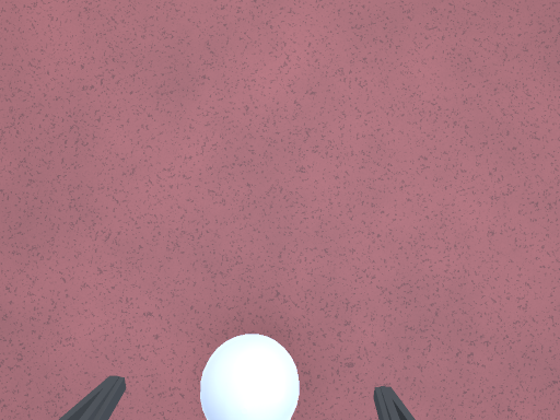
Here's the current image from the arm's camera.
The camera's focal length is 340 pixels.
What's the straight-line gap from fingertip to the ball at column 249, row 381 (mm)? Approximately 12 mm
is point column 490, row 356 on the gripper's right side Yes
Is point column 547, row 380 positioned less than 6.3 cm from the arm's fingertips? No
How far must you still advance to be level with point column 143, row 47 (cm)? Approximately 9.8 cm
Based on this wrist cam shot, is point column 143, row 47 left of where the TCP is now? Yes
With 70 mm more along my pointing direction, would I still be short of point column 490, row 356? No
